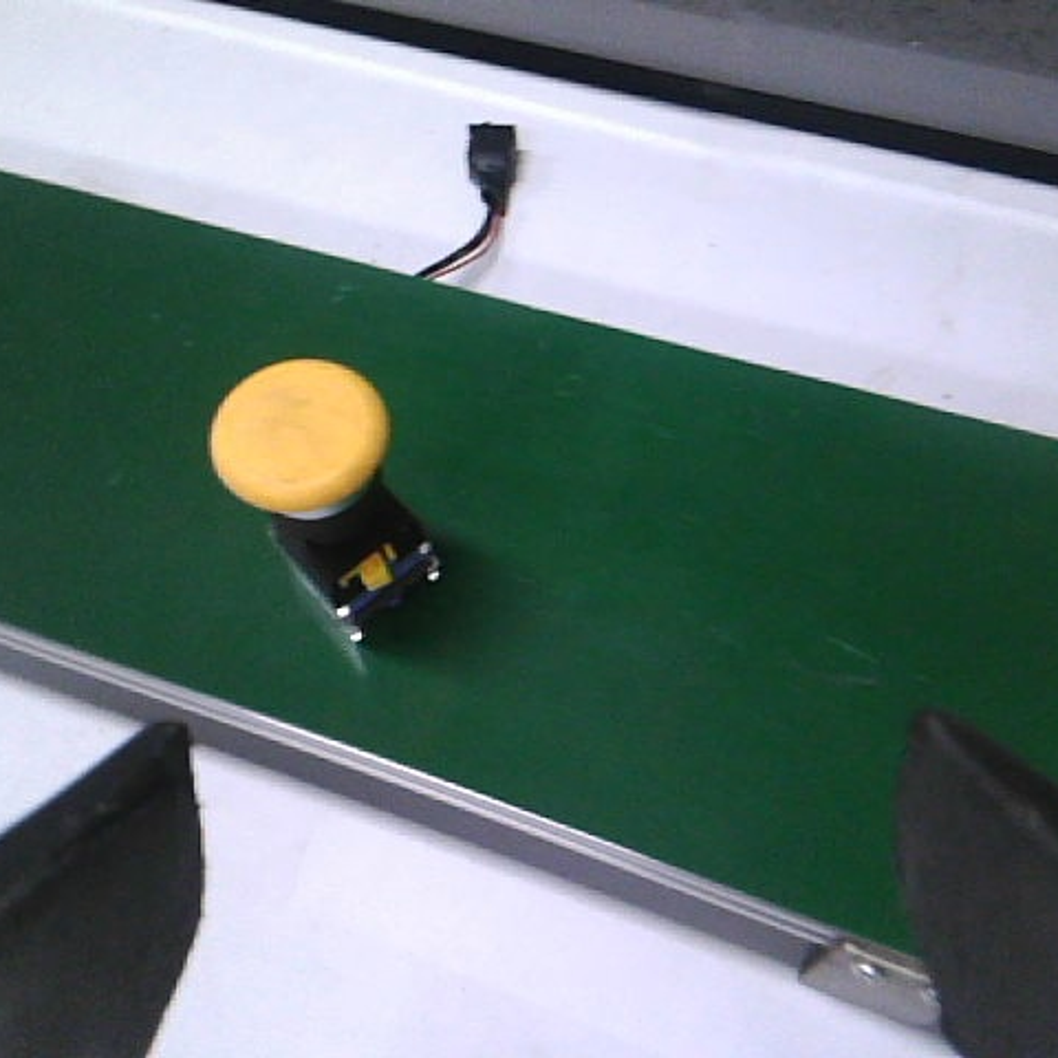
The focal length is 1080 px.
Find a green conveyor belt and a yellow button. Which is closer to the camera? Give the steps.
Green conveyor belt: pixel (717, 563), depth ≈ 29.5 cm
Yellow button: pixel (300, 435), depth ≈ 22.1 cm
Comparison: 22.1 < 29.5
Answer: yellow button
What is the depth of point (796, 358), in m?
0.408
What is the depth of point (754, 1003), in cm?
30.3
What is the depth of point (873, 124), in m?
0.463
